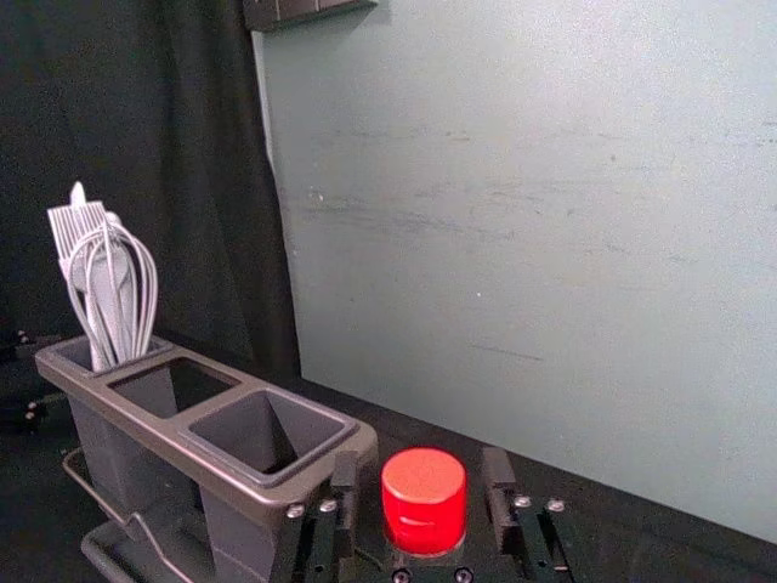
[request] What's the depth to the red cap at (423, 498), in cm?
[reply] I'd estimate 15.4 centimetres.
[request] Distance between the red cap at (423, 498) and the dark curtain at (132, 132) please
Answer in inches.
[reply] 33.3 inches or so.
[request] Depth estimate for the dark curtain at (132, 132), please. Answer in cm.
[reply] Roughly 79.6 centimetres.
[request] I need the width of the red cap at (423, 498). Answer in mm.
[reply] Around 29 millimetres, I'd say.
